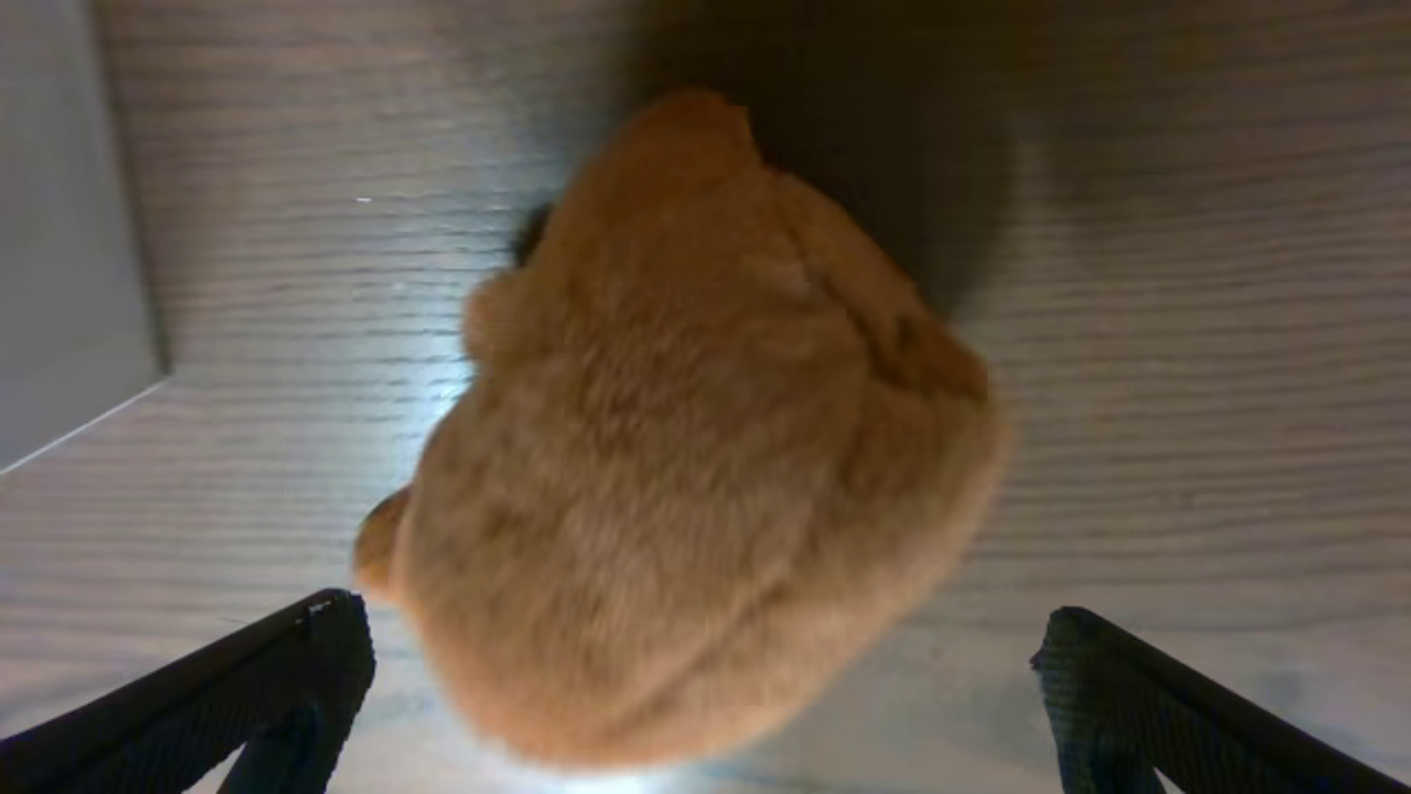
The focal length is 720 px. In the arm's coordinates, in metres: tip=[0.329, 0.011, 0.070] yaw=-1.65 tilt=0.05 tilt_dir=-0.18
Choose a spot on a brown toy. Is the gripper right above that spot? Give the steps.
Brown toy: at (693, 499)
Spot straight below the gripper: (697, 656)
Offset right in the picture ≈ -0.001 m
Offset up in the picture ≈ 0.021 m
Picture right, in the arm's axes = (cos(yaw), sin(yaw)) = (cos(-1.65), sin(-1.65)) = (-0.079, -0.997)
Picture up, in the arm's axes = (-sin(yaw), cos(yaw)) = (0.997, -0.079)
Move = offset right · picture right + offset up · picture up = -0.001 · (-0.079, -0.997) + 0.021 · (0.997, -0.079) = (0.021, -0.001) m
Goal = tip + move = (0.329, 0.011) + (0.021, -0.001) = (0.350, 0.010) m
Distance to move = √(0.021² + (-0.001)²) = 0.021 m
Lined up (within 0.02 m)? 0.021 ≥ 0.02, so no
